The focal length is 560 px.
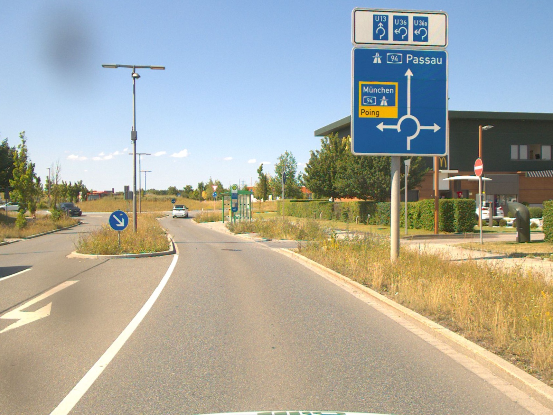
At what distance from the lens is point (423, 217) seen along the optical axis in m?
29.4

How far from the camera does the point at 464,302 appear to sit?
7.06m

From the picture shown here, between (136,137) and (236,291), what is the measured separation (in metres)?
14.5

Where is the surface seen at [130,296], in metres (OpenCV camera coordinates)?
(-2.49, 1.45, 9.47)

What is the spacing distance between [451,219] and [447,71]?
13.9 meters

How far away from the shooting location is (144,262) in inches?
596

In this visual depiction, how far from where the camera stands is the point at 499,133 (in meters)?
54.3

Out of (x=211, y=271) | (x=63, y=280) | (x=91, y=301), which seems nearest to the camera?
(x=91, y=301)

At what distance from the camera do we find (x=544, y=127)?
2177 inches

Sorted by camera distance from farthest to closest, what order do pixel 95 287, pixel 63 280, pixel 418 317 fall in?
pixel 63 280 > pixel 95 287 > pixel 418 317

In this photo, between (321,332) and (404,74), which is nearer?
(321,332)

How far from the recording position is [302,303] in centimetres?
905

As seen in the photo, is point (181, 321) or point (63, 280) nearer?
point (181, 321)

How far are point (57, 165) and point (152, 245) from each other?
36073 mm

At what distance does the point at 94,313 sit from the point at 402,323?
4322 millimetres

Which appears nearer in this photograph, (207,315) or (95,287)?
(207,315)

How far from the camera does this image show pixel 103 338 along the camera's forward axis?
260 inches

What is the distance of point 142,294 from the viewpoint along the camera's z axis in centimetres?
974

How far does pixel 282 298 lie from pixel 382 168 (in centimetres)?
2560

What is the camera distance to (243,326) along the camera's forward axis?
7.20 m

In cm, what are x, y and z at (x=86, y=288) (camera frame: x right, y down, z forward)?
(-355, 144, 1040)

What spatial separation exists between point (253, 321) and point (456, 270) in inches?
201

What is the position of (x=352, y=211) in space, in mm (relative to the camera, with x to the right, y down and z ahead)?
(5383, 291, 39549)
